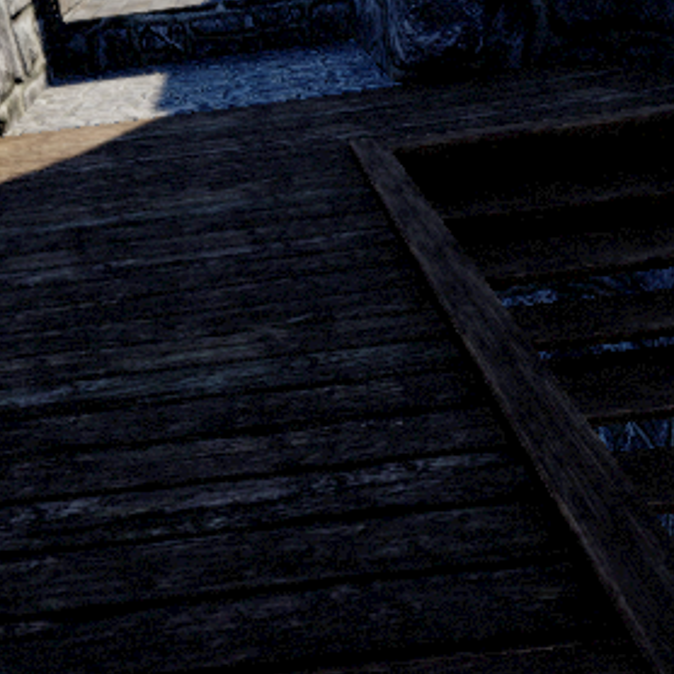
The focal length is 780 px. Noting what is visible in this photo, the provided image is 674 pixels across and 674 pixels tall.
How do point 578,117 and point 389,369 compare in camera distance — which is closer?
point 389,369

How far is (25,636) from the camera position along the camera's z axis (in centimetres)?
154

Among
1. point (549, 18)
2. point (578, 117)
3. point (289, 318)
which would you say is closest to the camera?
point (289, 318)

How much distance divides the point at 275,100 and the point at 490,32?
5.04ft

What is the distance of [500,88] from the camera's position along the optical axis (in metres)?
5.09

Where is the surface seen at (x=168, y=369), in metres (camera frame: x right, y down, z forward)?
(-0.55, 0.10, 2.41)

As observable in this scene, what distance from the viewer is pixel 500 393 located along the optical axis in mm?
2105

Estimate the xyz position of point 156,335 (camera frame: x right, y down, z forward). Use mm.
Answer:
(-634, -5, 2607)

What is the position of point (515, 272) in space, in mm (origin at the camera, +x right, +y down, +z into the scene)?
(803, -303, 3775)

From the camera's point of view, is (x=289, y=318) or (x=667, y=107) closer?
(x=289, y=318)

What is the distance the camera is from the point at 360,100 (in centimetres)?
521

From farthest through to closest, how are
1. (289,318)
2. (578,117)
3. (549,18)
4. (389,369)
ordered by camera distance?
(549,18) > (578,117) > (289,318) > (389,369)

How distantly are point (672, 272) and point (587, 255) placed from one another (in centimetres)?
191

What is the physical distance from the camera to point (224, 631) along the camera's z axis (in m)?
1.55

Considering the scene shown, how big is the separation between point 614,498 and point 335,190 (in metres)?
2.32

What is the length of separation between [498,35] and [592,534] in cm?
459

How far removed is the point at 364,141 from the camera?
4157 millimetres

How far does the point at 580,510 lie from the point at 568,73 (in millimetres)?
4180

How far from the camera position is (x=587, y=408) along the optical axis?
136 inches

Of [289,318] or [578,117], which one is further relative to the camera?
[578,117]

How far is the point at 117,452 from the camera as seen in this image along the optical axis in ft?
6.75

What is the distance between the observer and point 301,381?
7.63 feet

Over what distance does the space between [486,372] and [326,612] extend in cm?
87
